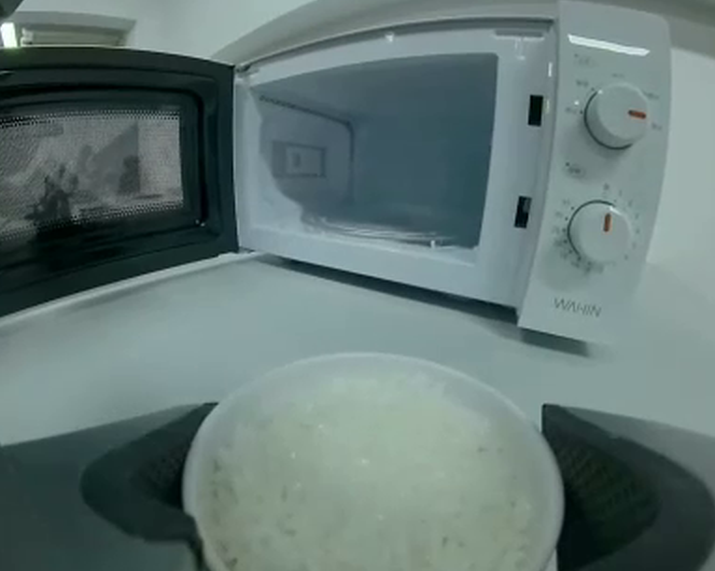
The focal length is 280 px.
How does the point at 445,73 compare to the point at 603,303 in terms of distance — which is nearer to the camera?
the point at 603,303

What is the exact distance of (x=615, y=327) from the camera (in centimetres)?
14.4

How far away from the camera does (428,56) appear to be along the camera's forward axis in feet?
0.59

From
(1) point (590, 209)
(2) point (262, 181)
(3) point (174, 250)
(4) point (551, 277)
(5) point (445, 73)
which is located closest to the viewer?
(1) point (590, 209)

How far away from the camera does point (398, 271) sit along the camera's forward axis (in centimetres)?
25.2

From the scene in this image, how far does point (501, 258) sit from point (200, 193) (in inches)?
12.63

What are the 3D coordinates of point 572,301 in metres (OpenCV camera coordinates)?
(0.142, 0.011, 0.157)

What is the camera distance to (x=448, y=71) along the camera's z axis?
201mm

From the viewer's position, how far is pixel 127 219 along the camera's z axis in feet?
0.81

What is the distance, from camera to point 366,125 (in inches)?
18.88

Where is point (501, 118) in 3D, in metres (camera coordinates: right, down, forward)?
(0.103, -0.122, 0.171)

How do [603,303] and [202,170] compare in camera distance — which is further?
[202,170]

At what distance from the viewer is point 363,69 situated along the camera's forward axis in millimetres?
220

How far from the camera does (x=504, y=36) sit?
5.67 inches

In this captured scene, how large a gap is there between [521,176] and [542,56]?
0.290ft

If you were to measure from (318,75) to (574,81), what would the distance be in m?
0.23

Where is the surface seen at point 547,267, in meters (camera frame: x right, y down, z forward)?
(0.125, -0.011, 0.161)

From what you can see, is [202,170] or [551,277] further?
[202,170]

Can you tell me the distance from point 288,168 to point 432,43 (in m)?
0.28

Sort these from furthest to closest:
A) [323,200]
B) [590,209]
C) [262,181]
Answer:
1. [323,200]
2. [262,181]
3. [590,209]

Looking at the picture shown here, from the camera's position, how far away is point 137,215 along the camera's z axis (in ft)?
0.84

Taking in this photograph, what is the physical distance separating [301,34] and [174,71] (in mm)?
996

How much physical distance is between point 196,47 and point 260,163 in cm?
149.0
